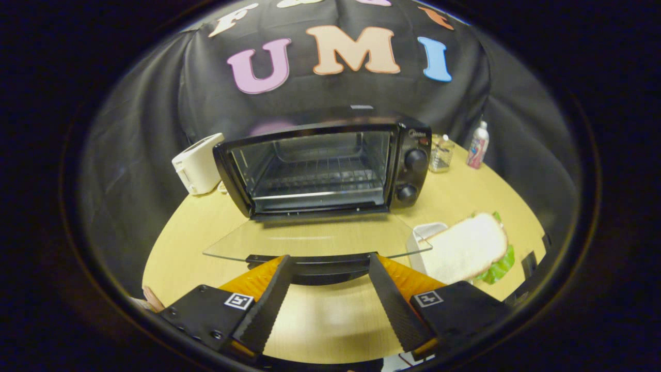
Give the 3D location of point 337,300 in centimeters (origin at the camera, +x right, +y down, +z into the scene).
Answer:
(0.4, 17.4, 19.2)

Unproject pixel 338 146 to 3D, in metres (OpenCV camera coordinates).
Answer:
(0.011, -0.149, 0.460)

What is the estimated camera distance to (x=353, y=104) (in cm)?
63.0

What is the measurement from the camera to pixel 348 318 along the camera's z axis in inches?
6.57

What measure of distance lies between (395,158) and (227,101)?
81.0 cm

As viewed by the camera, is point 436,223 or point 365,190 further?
point 365,190

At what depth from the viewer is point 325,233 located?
302mm

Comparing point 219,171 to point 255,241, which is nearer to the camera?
point 219,171

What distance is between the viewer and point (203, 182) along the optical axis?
40.4 cm

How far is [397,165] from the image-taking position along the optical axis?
249mm

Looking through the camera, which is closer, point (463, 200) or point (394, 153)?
point (394, 153)

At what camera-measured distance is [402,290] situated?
0.266 ft

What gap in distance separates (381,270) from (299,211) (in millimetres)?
217

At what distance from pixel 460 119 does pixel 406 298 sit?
0.996 metres

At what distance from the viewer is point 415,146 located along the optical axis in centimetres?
22.6

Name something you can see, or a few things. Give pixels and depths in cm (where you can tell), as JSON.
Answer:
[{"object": "small white bottle", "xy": [477, 146]}, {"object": "clear glass jar", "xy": [441, 154]}, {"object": "round wooden table", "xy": [206, 227], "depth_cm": 31.5}, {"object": "white toaster", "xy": [199, 163], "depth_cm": 37.7}, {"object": "white dish", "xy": [421, 234]}, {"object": "black toaster oven", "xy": [330, 171]}]

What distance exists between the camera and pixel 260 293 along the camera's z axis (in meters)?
0.077

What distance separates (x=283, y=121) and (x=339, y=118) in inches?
4.00
